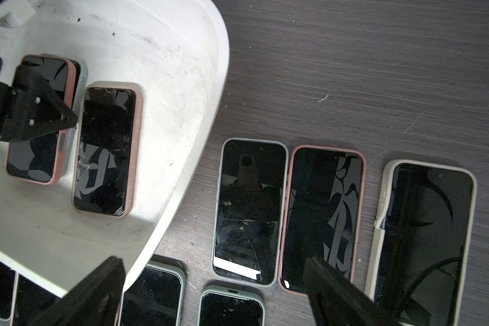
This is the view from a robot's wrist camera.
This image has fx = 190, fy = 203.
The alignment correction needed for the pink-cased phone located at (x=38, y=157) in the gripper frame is 23.0 cm to the left and 2.3 cm down.
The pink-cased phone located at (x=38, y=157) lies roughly 27.6 cm from the fingertips.
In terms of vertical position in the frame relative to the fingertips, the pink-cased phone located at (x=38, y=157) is further up.
